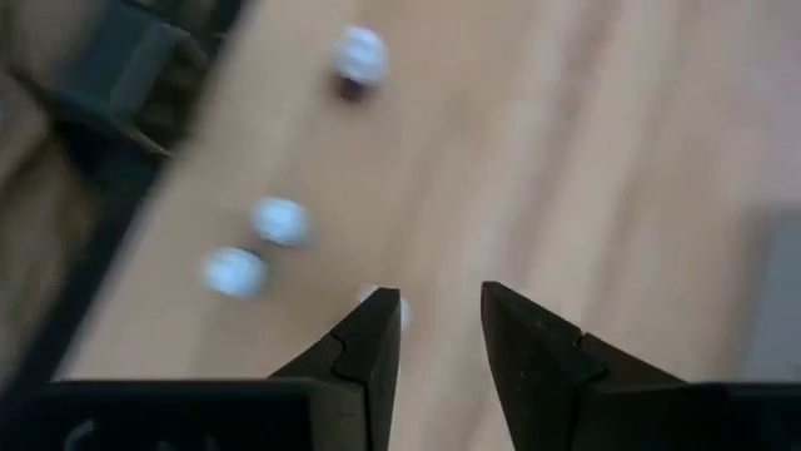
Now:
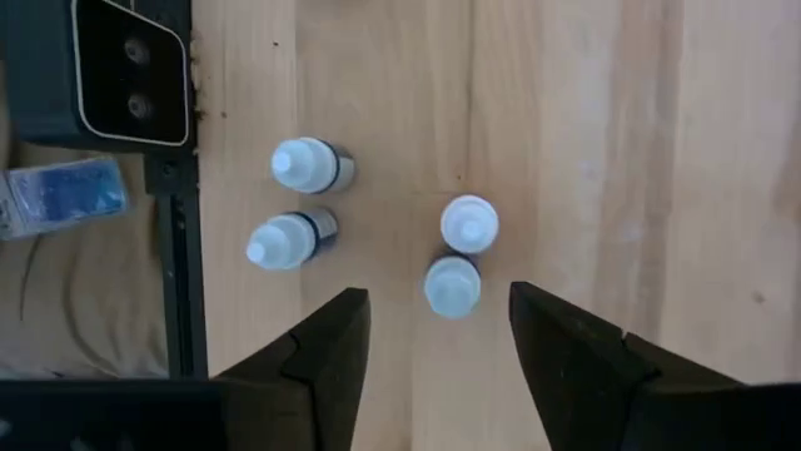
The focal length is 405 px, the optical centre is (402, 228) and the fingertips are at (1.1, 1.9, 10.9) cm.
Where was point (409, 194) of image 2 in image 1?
[342, 272]
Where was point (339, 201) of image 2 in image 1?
[280, 256]
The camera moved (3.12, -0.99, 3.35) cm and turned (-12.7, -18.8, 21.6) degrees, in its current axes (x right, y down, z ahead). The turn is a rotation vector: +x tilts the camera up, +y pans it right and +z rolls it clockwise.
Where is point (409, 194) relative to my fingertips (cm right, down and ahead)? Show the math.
Same point in image 1: (342, 272)
Lens distortion: small
Corrected for the turn = (342, 272) rotated by (12.7, 18.8, -21.6) degrees = (477, 177)
Parallax in x = 477 - 409 = 68 px
Pixels from centre = 477 - 402 = 75 px
Depth = (focal length * move right - pixels from centre * move ahead) / parallax = (405 * 3.12 - 75 * 3.35) / 68 = (1263.6 - 251.25) / 68 = 1012.35 / 68 = 14.9 cm
Right of the camera = (x - centre x) * depth / focal length = (409 - 402) * 14.9 / 405 = 0.3 cm
Down from the camera = (y - centre y) * depth / focal length = (194 - 228) * 14.9 / 405 = -1.3 cm
From the fingertips = (right, down, depth) - fingertips = (0.3, -1.3, 14.9) - (1.1, 1.9, 10.9) = (-0.8, -3.2, 4.0) cm
Between the fingers? no
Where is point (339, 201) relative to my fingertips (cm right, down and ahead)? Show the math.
Same point in image 1: (280, 256)
Lens distortion: small
Corrected for the turn = (280, 256) rotated by (12.7, 18.8, -21.6) degrees = (415, 185)
Parallax in x = 415 - 339 = 76 px
Pixels from centre = 415 - 402 = 13 px
Depth = (focal length * move right - pixels from centre * move ahead) / parallax = (405 * 3.12 - 13 * 3.35) / 76 = (1263.6 - 43.55) / 76 = 1220.05 / 76 = 16.1 cm
Right of the camera = (x - centre x) * depth / focal length = (339 - 402) * 16.1 / 405 = -2.5 cm
Down from the camera = (y - centre y) * depth / focal length = (201 - 228) * 16.1 / 405 = -1.1 cm
From the fingertips = (right, down, depth) - fingertips = (-2.5, -1.1, 16.1) - (1.1, 1.9, 10.9) = (-3.6, -3.0, 5.2) cm
Between the fingers? no
